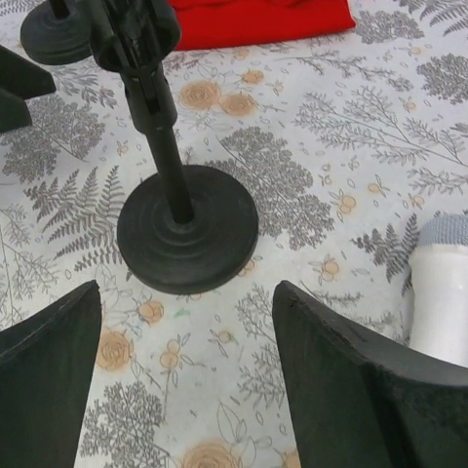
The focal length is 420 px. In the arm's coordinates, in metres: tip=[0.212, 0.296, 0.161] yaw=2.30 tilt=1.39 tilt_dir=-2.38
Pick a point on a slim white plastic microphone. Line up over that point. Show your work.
Slim white plastic microphone: pixel (452, 260)
Going straight down, the gripper lands at: (224, 379)
Error right in the picture: about 0.144 m
Error up in the picture: about 0.056 m
Picture right, in the arm's axes = (cos(yaw), sin(yaw)) = (cos(2.30), sin(2.30)) = (-0.666, 0.746)
Picture up, in the arm's axes = (-sin(yaw), cos(yaw)) = (-0.746, -0.666)
Move = error right * picture right + error up * picture up = 0.144 * (-0.666, 0.746) + 0.056 * (-0.746, -0.666) = (-0.138, 0.070) m
New position = tip + move = (0.212, 0.296) + (-0.138, 0.070) = (0.074, 0.366) m
Distance to move = sqrt((-0.138)^2 + 0.070^2) = 0.155 m
Lined up already (within 0.02 m)? 0.155 >= 0.02, so no
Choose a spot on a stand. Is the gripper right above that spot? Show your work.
Stand: pixel (188, 219)
Going straight down, the gripper lands at: (224, 379)
Error right in the picture: about -0.020 m
Error up in the picture: about 0.111 m
Picture right, in the arm's axes = (cos(yaw), sin(yaw)) = (cos(2.30), sin(2.30)) = (-0.666, 0.746)
Picture up, in the arm's axes = (-sin(yaw), cos(yaw)) = (-0.746, -0.666)
Move = error right * picture right + error up * picture up = -0.020 * (-0.666, 0.746) + 0.111 * (-0.746, -0.666) = (-0.069, -0.089) m
New position = tip + move = (0.212, 0.296) + (-0.069, -0.089) = (0.143, 0.207) m
Distance to move = sqrt((-0.069)^2 + (-0.089)^2) = 0.113 m
Lined up (within 0.02 m)? 0.113 >= 0.02, so no
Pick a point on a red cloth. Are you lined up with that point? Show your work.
Red cloth: pixel (222, 23)
Going straight down, the gripper lands at: (224, 379)
Error right in the picture: about 0.015 m
Error up in the picture: about 0.356 m
Picture right, in the arm's axes = (cos(yaw), sin(yaw)) = (cos(2.30), sin(2.30)) = (-0.666, 0.746)
Picture up, in the arm's axes = (-sin(yaw), cos(yaw)) = (-0.746, -0.666)
Move = error right * picture right + error up * picture up = 0.015 * (-0.666, 0.746) + 0.356 * (-0.746, -0.666) = (-0.276, -0.226) m
New position = tip + move = (0.212, 0.296) + (-0.276, -0.226) = (-0.064, 0.070) m
Distance to move = sqrt((-0.276)^2 + (-0.226)^2) = 0.357 m
Lined up (within 0.02 m)? 0.357 >= 0.02, so no
